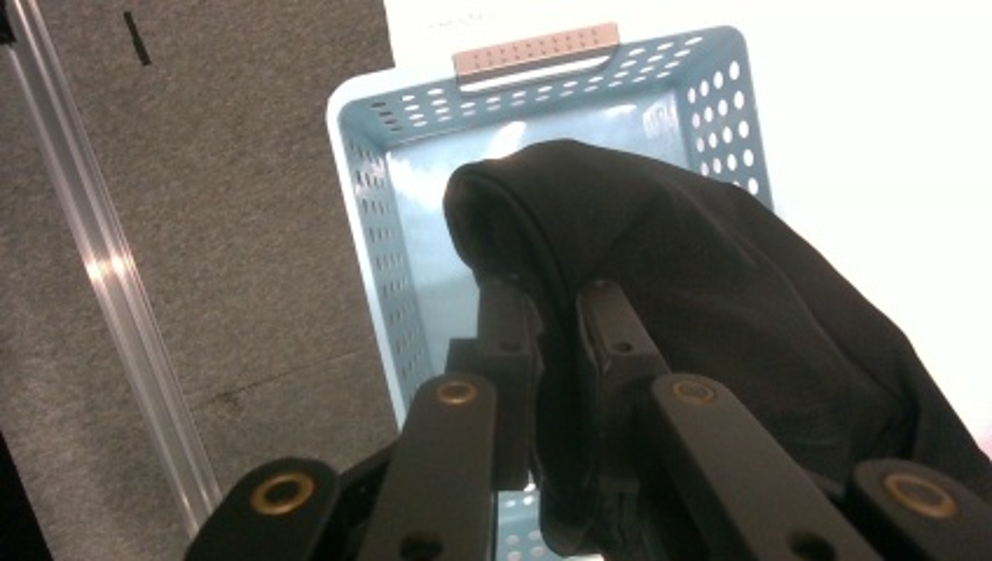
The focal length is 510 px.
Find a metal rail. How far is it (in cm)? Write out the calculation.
Position in the image: (106, 255)
Endpoints: (88, 272), (131, 255)
Apparent size = √((131 - 88)² + (272 - 255)²) = 46 px
Real size ≈ 8.3 cm
Depth = focal length · real size / apparent size = 510 · 8.3 / 46 = 92.0 cm
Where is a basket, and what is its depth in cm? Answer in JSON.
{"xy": [387, 269], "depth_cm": 27.2}
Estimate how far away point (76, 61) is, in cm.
91.0
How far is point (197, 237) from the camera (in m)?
0.95
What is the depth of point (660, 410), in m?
0.07
